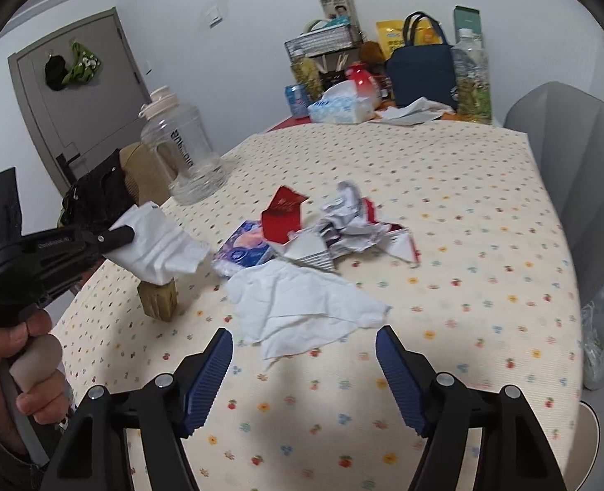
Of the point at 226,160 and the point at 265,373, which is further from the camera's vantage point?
the point at 226,160

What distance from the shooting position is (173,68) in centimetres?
113.4

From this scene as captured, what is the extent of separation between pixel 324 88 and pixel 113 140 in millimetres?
1420

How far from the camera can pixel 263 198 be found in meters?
0.366

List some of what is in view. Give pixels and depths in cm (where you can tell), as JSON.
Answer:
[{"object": "tissue box", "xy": [340, 106], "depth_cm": 51.5}, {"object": "grey chair", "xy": [580, 186]}, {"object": "flat white tissue", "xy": [303, 306], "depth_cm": 17.4}, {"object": "plastic bag", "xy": [601, 347]}, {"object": "small brown box", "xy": [161, 302], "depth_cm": 21.8}, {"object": "blue wrapper", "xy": [242, 250], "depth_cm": 25.0}]

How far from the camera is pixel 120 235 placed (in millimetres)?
189

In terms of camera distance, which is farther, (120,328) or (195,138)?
(195,138)

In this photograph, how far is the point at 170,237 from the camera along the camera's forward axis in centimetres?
23.9

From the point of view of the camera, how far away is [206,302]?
0.784 feet

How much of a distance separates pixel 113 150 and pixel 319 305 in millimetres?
1812

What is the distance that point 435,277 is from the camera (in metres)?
0.187

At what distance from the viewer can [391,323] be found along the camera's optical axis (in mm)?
170

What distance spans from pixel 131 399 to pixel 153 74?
6.322 ft

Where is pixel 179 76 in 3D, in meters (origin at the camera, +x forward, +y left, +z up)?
(1.164, 0.740, 1.047)

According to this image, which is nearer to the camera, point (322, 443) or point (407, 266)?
point (322, 443)

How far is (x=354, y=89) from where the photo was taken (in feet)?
1.647

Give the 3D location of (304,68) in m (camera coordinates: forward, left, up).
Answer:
(0.688, -0.008, 0.581)

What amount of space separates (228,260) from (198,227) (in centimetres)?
14.9
